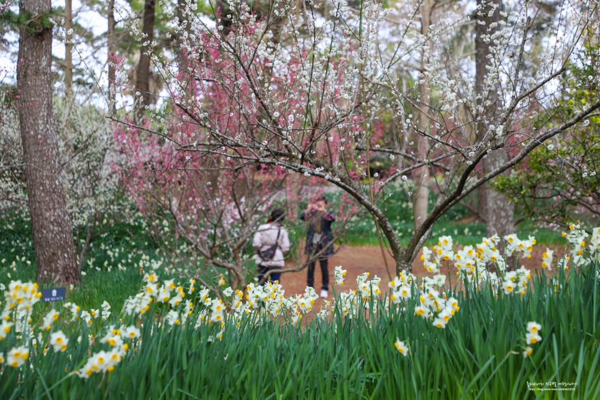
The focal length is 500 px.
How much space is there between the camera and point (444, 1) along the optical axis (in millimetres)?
11500

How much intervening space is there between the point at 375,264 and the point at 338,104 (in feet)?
20.6

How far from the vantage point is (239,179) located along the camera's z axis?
7652 mm

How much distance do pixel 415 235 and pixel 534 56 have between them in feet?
8.40

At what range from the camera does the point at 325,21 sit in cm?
436

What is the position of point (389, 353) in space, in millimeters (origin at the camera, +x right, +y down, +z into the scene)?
(430, 734, 2395)

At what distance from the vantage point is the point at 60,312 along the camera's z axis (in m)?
3.74

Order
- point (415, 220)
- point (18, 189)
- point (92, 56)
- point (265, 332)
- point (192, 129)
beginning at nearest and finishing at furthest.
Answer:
point (265, 332) < point (415, 220) < point (192, 129) < point (18, 189) < point (92, 56)

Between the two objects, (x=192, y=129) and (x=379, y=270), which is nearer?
(x=192, y=129)

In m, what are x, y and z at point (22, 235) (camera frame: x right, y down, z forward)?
(-5.45, 0.70, 9.81)

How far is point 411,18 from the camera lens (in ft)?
12.9

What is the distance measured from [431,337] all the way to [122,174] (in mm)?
7036

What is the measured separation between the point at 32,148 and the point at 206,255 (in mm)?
3115

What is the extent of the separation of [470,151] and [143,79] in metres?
10.6

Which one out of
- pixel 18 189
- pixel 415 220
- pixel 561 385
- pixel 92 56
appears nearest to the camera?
pixel 561 385

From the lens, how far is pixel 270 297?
10.8 feet

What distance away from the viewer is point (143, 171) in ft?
20.4

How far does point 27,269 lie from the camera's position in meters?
7.40

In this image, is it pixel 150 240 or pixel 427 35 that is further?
pixel 150 240

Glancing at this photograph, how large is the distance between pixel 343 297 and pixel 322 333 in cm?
59

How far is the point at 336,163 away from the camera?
4.02 meters

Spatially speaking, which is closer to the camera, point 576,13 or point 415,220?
point 576,13

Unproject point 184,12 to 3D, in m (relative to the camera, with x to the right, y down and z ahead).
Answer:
(-0.90, -1.46, 3.88)
